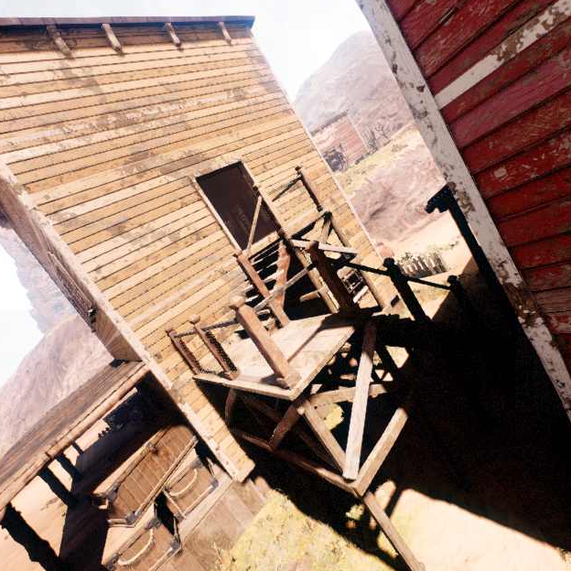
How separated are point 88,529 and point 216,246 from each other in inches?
340

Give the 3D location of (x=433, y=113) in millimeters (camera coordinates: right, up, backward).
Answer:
(1102, 1285, -2168)

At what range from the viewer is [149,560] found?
5.36m

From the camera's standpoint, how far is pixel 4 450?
154 ft

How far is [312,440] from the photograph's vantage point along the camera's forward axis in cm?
379

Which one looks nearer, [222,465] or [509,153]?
[509,153]

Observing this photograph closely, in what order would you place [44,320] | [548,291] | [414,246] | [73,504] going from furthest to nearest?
[44,320]
[414,246]
[73,504]
[548,291]

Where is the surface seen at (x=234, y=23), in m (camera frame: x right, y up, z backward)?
(-1.56, 8.09, -9.05)

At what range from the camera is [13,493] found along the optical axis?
4500 millimetres

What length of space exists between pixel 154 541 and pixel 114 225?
20.1 feet

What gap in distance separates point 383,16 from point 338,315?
11.0 feet

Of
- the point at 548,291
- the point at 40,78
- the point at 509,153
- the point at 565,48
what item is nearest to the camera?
the point at 565,48

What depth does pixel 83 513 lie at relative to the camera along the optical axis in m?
9.18

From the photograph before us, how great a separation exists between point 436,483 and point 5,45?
1138cm

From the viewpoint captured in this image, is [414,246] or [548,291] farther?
[414,246]

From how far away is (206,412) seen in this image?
6.37 m

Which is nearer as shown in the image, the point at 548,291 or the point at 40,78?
the point at 548,291

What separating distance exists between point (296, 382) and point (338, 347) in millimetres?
693

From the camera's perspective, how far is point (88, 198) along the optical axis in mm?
6002

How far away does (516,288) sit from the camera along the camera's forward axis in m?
2.42

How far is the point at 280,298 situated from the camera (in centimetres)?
581

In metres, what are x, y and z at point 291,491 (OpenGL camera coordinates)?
(0.13, -4.43, -6.29)

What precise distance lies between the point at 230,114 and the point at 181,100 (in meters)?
1.33
